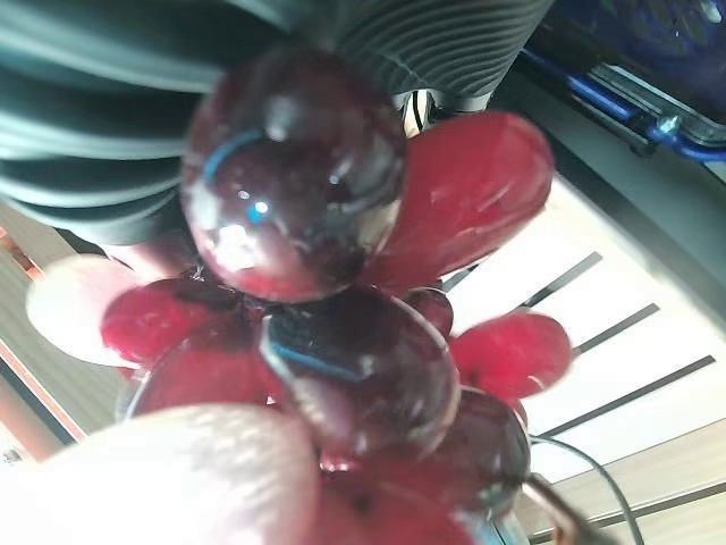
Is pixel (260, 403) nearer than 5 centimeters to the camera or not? No.
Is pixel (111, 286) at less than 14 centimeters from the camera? Yes.
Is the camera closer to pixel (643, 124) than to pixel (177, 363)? No.
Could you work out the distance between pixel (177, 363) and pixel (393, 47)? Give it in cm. 7.7
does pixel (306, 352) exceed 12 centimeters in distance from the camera No.
